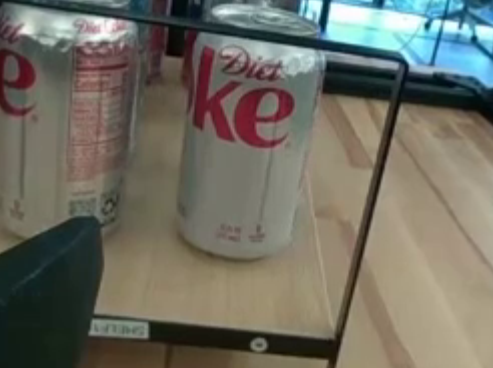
1. To pick up the slim can located at (259, 81), how wide is it across? (in metres)
0.063 metres
2. From the camera, how far is the slim can located at (259, 81)? (in metres)
0.301 metres
